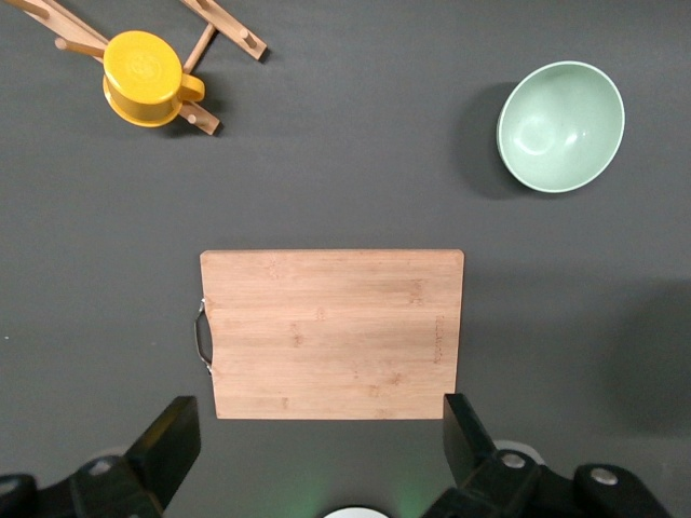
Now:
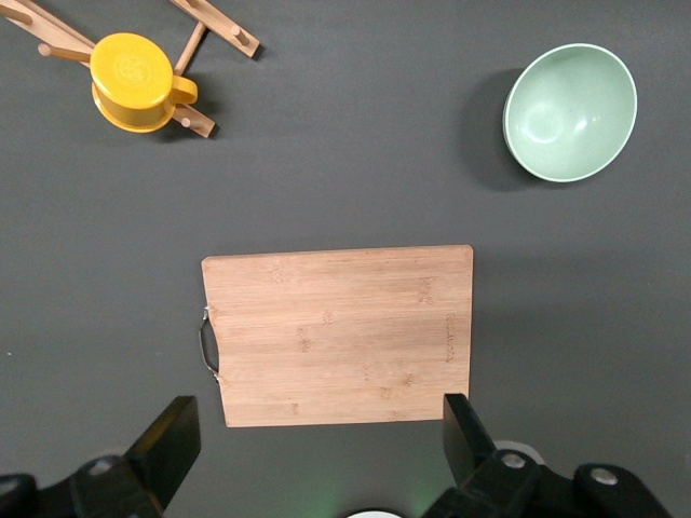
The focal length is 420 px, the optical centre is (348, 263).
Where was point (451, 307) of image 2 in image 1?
[441, 309]
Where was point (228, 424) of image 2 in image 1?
[218, 416]
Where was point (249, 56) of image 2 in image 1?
[256, 59]
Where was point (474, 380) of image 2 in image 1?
[460, 382]
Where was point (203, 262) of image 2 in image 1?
[202, 255]
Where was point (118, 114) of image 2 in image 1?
[126, 108]
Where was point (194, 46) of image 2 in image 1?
[204, 47]
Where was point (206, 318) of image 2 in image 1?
[202, 311]
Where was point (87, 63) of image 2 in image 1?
[101, 58]
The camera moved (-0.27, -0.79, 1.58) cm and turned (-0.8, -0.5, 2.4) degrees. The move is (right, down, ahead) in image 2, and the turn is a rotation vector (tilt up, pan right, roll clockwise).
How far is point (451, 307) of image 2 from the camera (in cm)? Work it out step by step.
Same point in image 1: (441, 309)
Lens distortion: small
Without the rotation = (441, 309) rotated by (0.8, 0.5, -2.4) degrees = (446, 299)
Disparity in y = 299 − 307 = -8 px, too small to triangulate
Depth ≈ 52.3 cm
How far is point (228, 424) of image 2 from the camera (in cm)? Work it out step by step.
Same point in image 1: (218, 416)
Lens distortion: small
Without the rotation = (218, 416) rotated by (0.8, 0.5, -2.4) degrees = (229, 414)
Disparity in y = 414 − 424 = -10 px
Pixels from centre = 414 − 263 = 151 px
Depth = (focal length × move down − pixels from centre × move ahead) / disparity = (420 × (-0.79) − 151 × 1.58) / (-10) = (-331.8 − 238.58) / (-10) = -570.38 / (-10) = 57.0 cm
